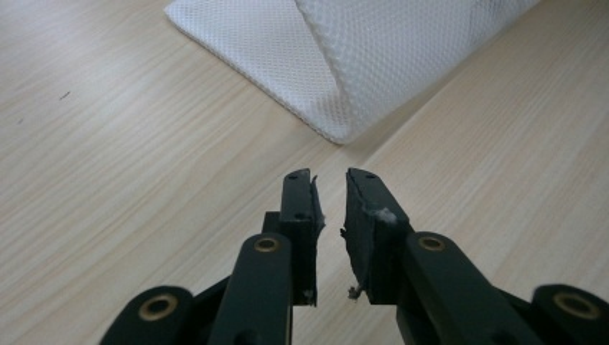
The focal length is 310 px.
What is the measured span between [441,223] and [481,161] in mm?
46

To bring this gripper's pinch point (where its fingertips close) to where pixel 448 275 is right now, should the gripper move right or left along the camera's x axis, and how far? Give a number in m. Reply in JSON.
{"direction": "right", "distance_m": 0.018}

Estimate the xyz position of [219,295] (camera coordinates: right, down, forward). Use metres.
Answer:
(-0.018, 0.026, 0.065)

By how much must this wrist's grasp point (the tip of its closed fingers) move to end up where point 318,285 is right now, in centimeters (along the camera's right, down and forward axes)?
(-0.3, 4.7, 3.7)

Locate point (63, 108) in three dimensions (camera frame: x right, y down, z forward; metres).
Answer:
(-0.174, -0.046, 0.224)

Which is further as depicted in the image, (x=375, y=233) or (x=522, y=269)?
(x=522, y=269)

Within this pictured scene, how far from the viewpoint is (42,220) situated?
0.180 m

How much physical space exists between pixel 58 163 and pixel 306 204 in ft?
0.654

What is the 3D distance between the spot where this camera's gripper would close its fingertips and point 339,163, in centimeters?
7.1

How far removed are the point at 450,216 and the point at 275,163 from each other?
10.1cm

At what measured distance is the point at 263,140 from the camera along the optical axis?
0.195 m

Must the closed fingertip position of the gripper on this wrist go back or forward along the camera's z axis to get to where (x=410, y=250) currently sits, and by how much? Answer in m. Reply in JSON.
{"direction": "back", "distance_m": 0.045}

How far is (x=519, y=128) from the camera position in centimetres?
18.3

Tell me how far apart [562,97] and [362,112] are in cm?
13.0

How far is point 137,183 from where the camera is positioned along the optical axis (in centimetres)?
18.7

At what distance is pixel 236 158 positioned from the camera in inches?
7.48

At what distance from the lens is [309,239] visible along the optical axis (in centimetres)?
7.6

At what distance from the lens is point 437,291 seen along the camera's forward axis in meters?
0.056

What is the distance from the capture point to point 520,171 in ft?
0.557

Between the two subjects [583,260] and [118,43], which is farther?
[118,43]

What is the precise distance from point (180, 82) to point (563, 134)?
249 mm

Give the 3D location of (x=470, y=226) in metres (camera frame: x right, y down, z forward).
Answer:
(0.084, 0.027, 0.158)

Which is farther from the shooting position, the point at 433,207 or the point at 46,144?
the point at 46,144

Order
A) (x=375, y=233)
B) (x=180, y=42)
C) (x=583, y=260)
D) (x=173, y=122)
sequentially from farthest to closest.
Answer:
1. (x=180, y=42)
2. (x=173, y=122)
3. (x=583, y=260)
4. (x=375, y=233)

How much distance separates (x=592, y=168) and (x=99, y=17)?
379mm

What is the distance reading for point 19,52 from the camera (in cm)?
25.9

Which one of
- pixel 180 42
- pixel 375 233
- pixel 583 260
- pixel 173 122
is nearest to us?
pixel 375 233
